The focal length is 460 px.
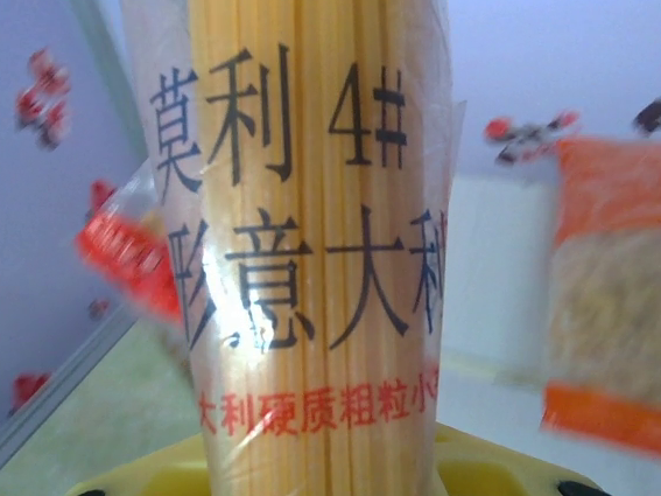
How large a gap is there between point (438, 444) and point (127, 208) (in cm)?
31.1

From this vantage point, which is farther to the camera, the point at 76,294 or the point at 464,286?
the point at 76,294

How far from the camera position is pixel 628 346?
22.8cm

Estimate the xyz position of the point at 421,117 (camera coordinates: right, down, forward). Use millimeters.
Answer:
(13, -18, 65)

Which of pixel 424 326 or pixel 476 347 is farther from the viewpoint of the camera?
pixel 476 347

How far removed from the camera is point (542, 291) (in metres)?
0.302

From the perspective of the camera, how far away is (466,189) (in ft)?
1.303

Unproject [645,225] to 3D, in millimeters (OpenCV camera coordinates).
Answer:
(184, -13, 267)

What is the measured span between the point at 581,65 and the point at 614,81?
0.128 ft

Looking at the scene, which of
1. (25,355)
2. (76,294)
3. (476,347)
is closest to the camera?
(476,347)

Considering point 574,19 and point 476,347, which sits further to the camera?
point 574,19

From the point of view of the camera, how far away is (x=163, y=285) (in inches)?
10.75

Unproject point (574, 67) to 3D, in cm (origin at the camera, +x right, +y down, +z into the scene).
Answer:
(26.9, -19.9, 50.6)

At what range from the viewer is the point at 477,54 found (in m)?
0.540

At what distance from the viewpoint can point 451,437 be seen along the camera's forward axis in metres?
0.077

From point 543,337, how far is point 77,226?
0.772 meters

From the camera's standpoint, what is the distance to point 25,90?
65.1 cm

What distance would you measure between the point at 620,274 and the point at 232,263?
265 millimetres

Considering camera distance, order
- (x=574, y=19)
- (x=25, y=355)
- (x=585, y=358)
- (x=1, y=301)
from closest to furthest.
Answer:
(x=585, y=358) → (x=574, y=19) → (x=1, y=301) → (x=25, y=355)

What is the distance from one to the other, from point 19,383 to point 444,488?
2.855 ft

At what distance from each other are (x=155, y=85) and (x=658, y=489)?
0.594 meters

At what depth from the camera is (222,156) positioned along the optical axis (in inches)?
2.24

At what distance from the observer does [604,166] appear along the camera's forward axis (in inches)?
12.70
